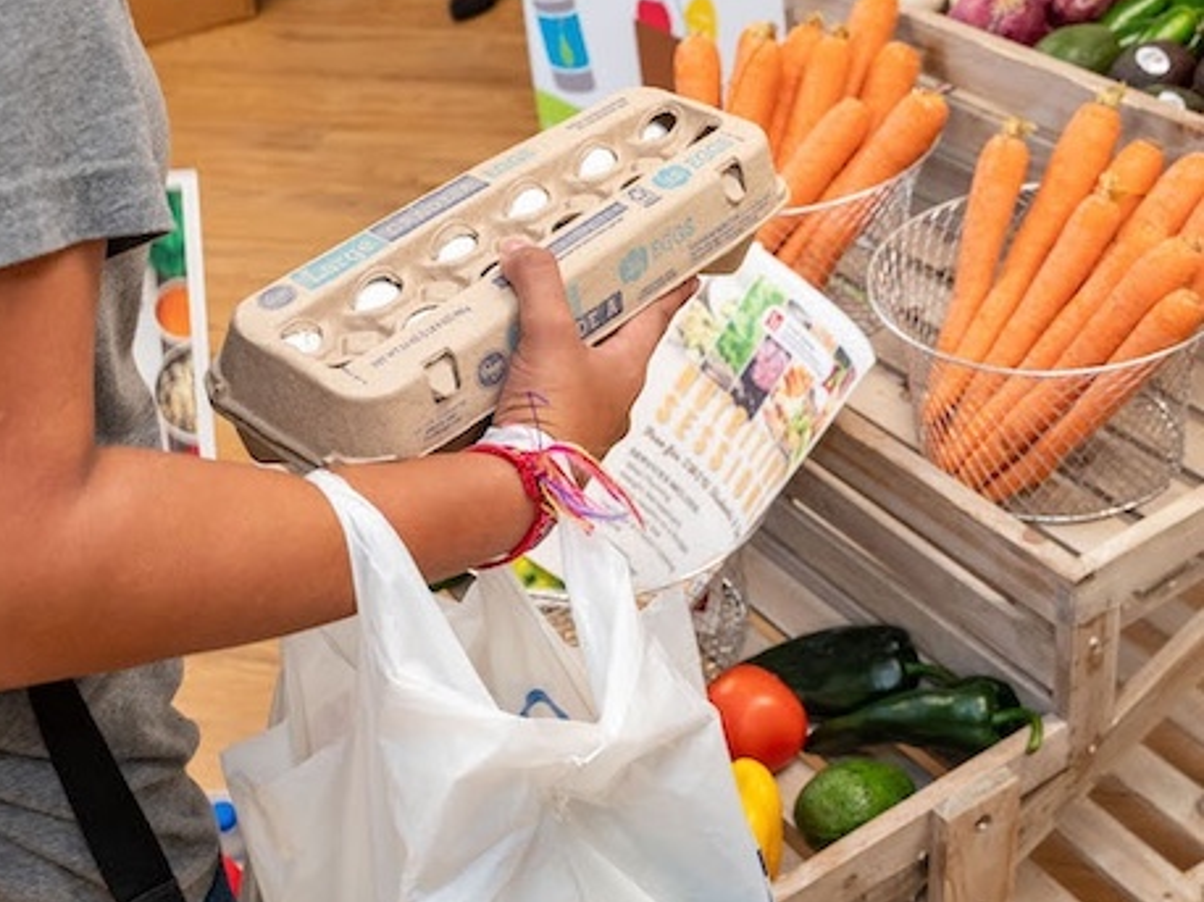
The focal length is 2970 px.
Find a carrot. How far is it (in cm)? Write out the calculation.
Pixel: (1034, 237)
Edge pixels: (929, 422), (1113, 98)
Size in pixels = √((1113 − 929)² + (422 − 98)²) = 373 px
Physical size ≈ 21.1 cm
Distance = focal length × physical size ÷ size in pixels = 2970 × 21.1 ÷ 373 = 168.0 cm
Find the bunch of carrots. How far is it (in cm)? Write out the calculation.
Pixel: (824, 117)
Edge pixels: (803, 19), (839, 261)
Size in pixels = √((839 − 803)² + (261 − 19)²) = 245 px
Physical size ≈ 14.8 cm
Distance = focal length × physical size ÷ size in pixels = 2970 × 14.8 ÷ 245 = 179.4 cm
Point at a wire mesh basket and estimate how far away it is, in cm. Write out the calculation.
Pixel: (1026, 408)
Edge pixels: (868, 280), (1155, 495)
Size in pixels = √((1155 − 868)² + (495 − 280)²) = 359 px
Physical size ≈ 19.7 cm
Distance = focal length × physical size ÷ size in pixels = 2970 × 19.7 ÷ 359 = 163.0 cm
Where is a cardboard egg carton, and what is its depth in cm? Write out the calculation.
Pixel: (450, 293)
Edge pixels: (230, 419), (755, 130)
Size in pixels = √((755 − 230)² + (419 − 130)²) = 599 px
Physical size ≈ 27.9 cm
Distance = focal length × physical size ÷ size in pixels = 2970 × 27.9 ÷ 599 = 138.3 cm
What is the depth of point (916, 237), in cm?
177.6
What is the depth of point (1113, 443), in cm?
164.7
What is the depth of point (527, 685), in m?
1.38
